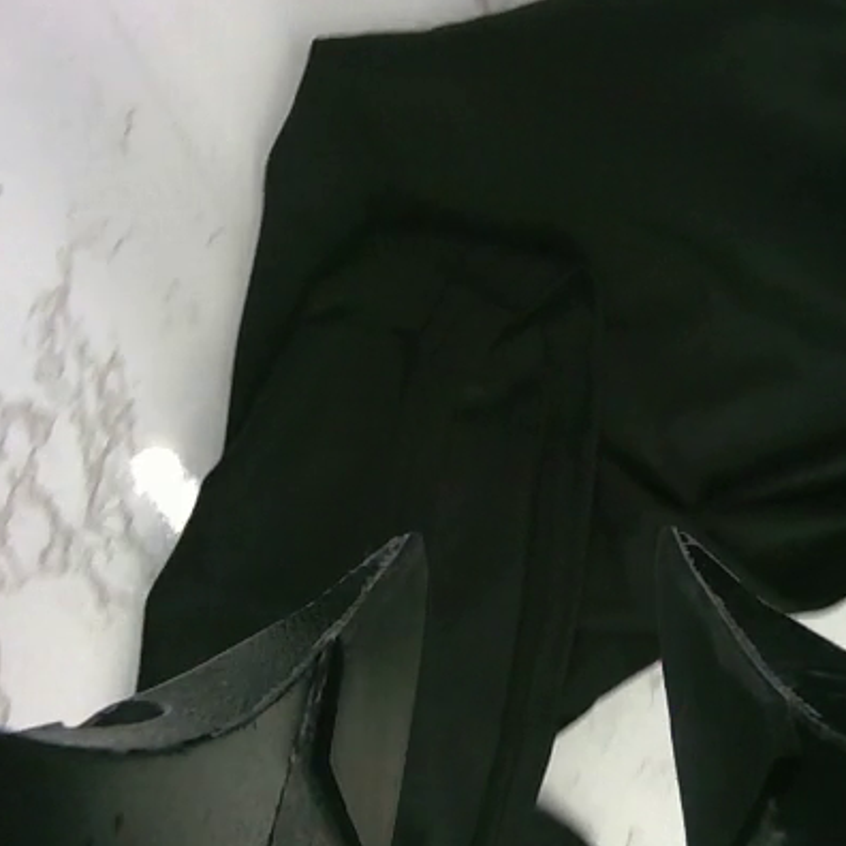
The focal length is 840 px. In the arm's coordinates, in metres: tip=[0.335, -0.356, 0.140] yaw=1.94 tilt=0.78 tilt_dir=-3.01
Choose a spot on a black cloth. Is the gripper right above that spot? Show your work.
Black cloth: at (755, 246)
Spot straight below the gripper: (460, 468)
Offset right in the image ≈ 0.094 m
Offset up in the image ≈ 0.068 m
Image right, in the arm's axes = (cos(yaw), sin(yaw)) = (cos(1.94), sin(1.94)) = (-0.361, 0.933)
Image up, in the arm's axes = (-sin(yaw), cos(yaw)) = (-0.933, -0.361)
Move = offset right × image right + offset up × image up = 0.094 × (-0.361, 0.933) + 0.068 × (-0.933, -0.361) = (-0.097, 0.063) m
New position = tip + move = (0.335, -0.356) + (-0.097, 0.063) = (0.238, -0.293) m
Length of the move = √((-0.097)² + 0.063²) = 0.116 m
Lined up (within 0.02 m)? 0.116 ≥ 0.02, so no
